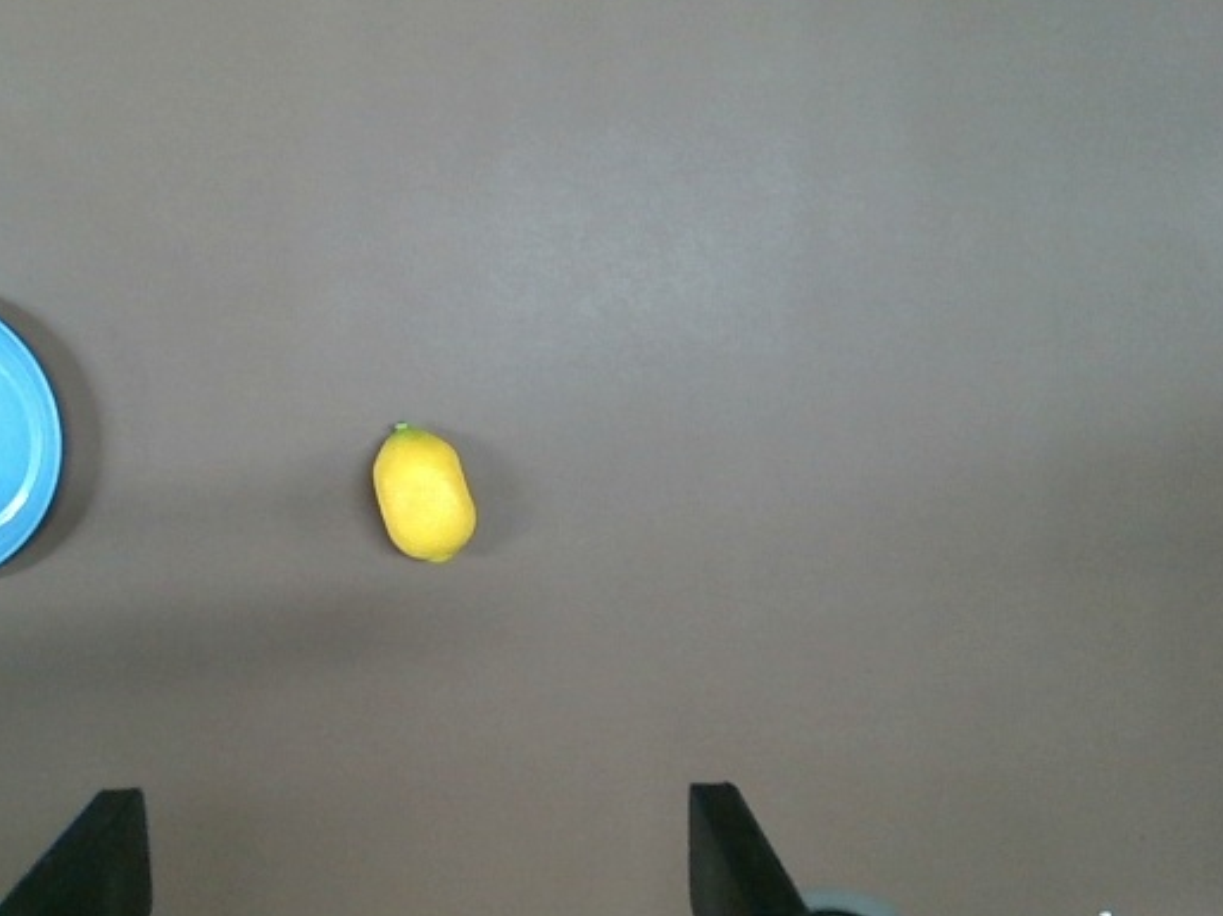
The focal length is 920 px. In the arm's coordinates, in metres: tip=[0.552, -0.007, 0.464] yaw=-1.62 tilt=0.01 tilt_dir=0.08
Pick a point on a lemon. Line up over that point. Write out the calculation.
Lemon: at (424, 500)
Spot straight below the gripper: (458, 487)
Error right in the image ~ -0.021 m
Error up in the image ~ -0.007 m
Image right, in the arm's axes = (cos(yaw), sin(yaw)) = (cos(-1.62), sin(-1.62)) = (-0.049, -0.999)
Image up, in the arm's axes = (-sin(yaw), cos(yaw)) = (0.999, -0.049)
Move = error right * image right + error up * image up = -0.021 * (-0.049, -0.999) + (-0.007) * (0.999, -0.049) = (-0.006, 0.021) m
Goal = tip + move = (0.552, -0.007) + (-0.006, 0.021) = (0.546, 0.014) m
Length of the move = sqrt((-0.006)**2 + 0.021**2) = 0.022 m
Lined up before the move (within 0.02 m)? 0.022 >= 0.02, so no
